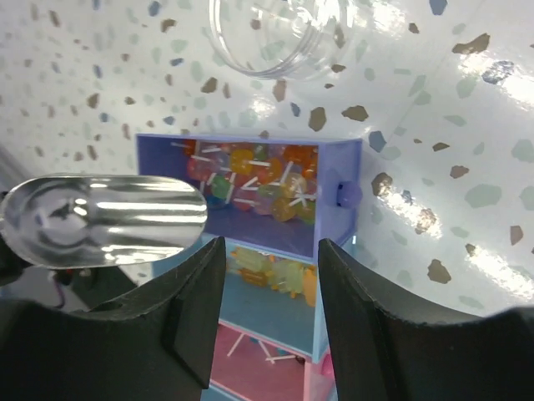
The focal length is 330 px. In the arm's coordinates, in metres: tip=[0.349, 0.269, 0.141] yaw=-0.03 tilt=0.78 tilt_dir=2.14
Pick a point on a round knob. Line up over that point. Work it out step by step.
Round knob: pixel (349, 191)
Spot straight below the gripper: (315, 215)
Error right in the picture ≈ 0.009 m
Error up in the picture ≈ 0.008 m
Picture right, in the arm's axes = (cos(yaw), sin(yaw)) = (cos(-0.03), sin(-0.03)) = (1.000, -0.030)
Picture up, in the arm's axes = (-sin(yaw), cos(yaw)) = (0.030, 1.000)
Move = error right * picture right + error up * picture up = 0.009 * (1.000, -0.030) + 0.008 * (0.030, 1.000) = (0.009, 0.008) m
Goal = tip + move = (0.349, 0.269) + (0.009, 0.008) = (0.358, 0.277) m
Distance to move = sqrt(0.009^2 + 0.008^2) = 0.012 m
Lined up already (within 0.02 m)? 0.012 < 0.02, so yes
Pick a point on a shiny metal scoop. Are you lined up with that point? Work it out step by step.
Shiny metal scoop: pixel (62, 221)
Spot straight below the gripper: (315, 215)
Error right in the picture ≈ -0.130 m
Error up in the picture ≈ -0.003 m
Picture right, in the arm's axes = (cos(yaw), sin(yaw)) = (cos(-0.03), sin(-0.03)) = (1.000, -0.030)
Picture up, in the arm's axes = (-sin(yaw), cos(yaw)) = (0.030, 1.000)
Move = error right * picture right + error up * picture up = -0.130 * (1.000, -0.030) + (-0.003) * (0.030, 1.000) = (-0.130, 0.001) m
Goal = tip + move = (0.349, 0.269) + (-0.130, 0.001) = (0.219, 0.270) m
Distance to move = sqrt((-0.130)^2 + 0.001^2) = 0.130 m
Lined up (within 0.02 m)? 0.130 >= 0.02, so no
